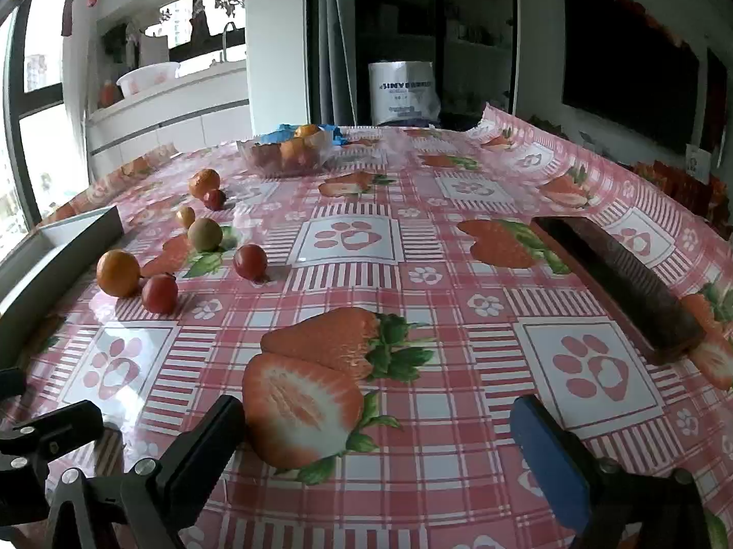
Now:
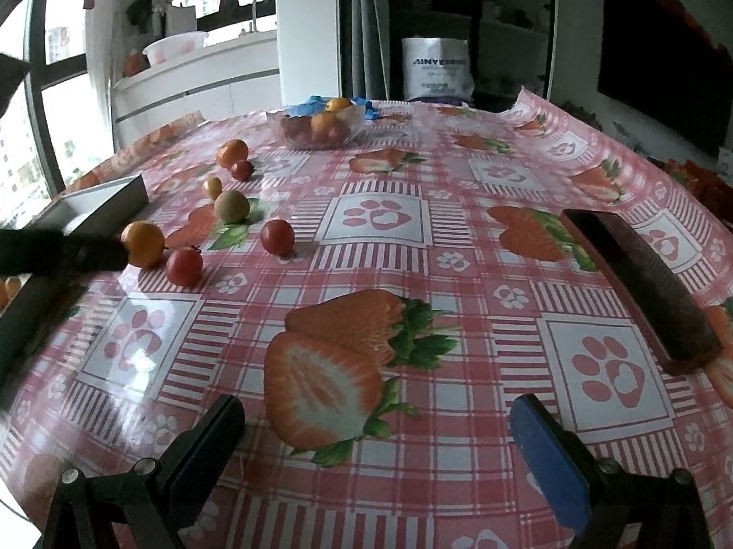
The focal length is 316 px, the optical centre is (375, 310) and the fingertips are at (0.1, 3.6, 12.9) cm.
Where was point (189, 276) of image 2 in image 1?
[165, 303]
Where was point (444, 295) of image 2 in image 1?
[419, 308]
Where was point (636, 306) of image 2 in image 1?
[613, 303]
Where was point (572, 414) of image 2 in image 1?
[559, 413]
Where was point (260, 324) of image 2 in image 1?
[237, 347]
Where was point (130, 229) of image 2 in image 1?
[105, 258]
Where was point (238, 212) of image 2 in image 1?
[211, 240]
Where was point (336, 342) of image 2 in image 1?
[313, 360]
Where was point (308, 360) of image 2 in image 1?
[286, 380]
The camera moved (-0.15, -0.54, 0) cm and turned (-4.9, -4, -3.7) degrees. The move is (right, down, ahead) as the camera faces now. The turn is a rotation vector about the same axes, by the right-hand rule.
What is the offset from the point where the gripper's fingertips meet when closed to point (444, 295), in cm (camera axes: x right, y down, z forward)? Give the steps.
In image 1: (419, 308)
Lens distortion: small
Corrected for the turn = (419, 308) rotated by (4.9, 4, 3.7) degrees = (443, 284)
Shift in y = 284 − 295 = -11 px
Pixels from centre = 284 − 310 = -26 px
Depth = (focal length × move down − pixels from centre × move ahead) ÷ shift = (316 × (-0.54) − (-26) × 0) ÷ (-11) = (-170.64 − 0) ÷ (-11) = -170.64 ÷ (-11) = 15.5 cm
Right of the camera = (x − centre x) × depth ÷ focal length = (444 − 375) × 15.5 ÷ 316 = 3.4 cm
Down from the camera = (y − centre y) × depth ÷ focal length = (295 − 310) × 15.5 ÷ 316 = -0.7 cm
Offset = (right, down, depth) − fingertips = (3.4, -0.7, 15.5) − (0.1, 3.6, 12.9) = (3.3, -4.3, 2.6) cm
Between the fingers? no
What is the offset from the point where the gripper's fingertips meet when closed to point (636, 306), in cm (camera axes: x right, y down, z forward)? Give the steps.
In image 1: (613, 303)
Lens distortion: too large to triangulate
Depth by eye ≈ 14.5 cm
Right of the camera ≈ 16.1 cm
Down from the camera ≈ -0.2 cm
Offset = (right, down, depth) − fingertips = (16.1, -0.2, 14.5) − (0.1, 3.6, 12.9) = (16.0, -3.8, 1.6) cm
Between the fingers? no
